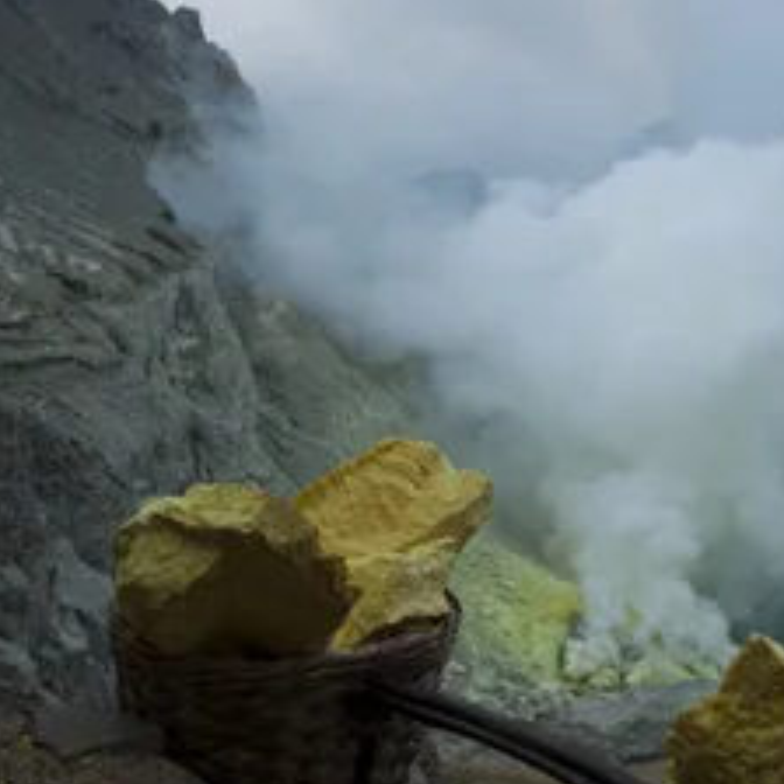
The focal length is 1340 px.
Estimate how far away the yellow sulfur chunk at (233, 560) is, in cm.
228.5
